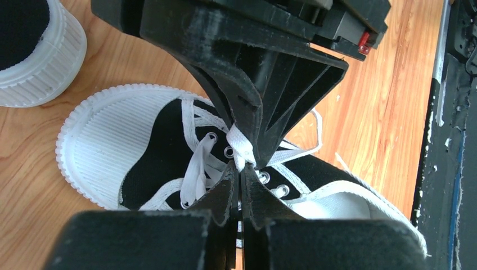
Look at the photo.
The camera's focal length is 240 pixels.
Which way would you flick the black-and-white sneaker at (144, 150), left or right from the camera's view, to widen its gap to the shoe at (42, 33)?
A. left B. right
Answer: B
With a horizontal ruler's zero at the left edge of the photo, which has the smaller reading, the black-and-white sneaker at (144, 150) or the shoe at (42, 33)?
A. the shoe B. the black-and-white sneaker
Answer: A
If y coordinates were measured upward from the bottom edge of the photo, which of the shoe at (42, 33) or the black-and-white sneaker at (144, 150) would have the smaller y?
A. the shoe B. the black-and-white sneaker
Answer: B
